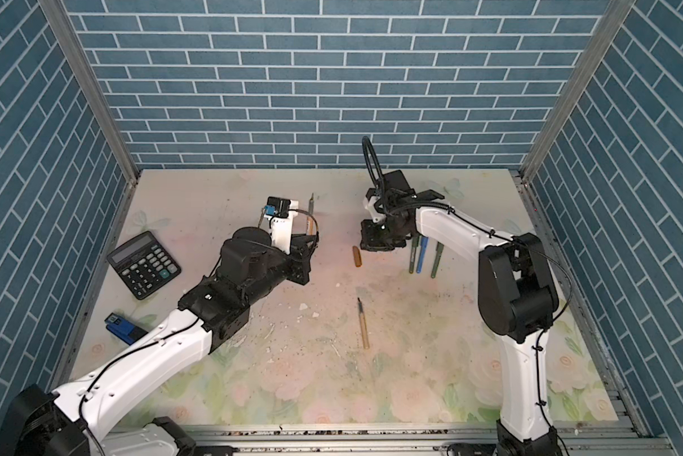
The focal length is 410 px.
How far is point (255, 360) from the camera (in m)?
0.881
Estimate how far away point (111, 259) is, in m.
1.002
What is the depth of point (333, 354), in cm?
89.2
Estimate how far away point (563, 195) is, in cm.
111.3
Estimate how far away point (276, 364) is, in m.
0.879
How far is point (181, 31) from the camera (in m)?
0.939
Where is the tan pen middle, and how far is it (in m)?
(361, 312), 0.949 m
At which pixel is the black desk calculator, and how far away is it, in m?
(142, 263), 1.007 m
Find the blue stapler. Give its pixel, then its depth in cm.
(116, 324), 89.2 cm
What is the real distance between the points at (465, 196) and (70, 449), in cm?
107.6
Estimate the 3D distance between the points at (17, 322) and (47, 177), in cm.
29.5
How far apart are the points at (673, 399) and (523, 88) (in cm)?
73.5
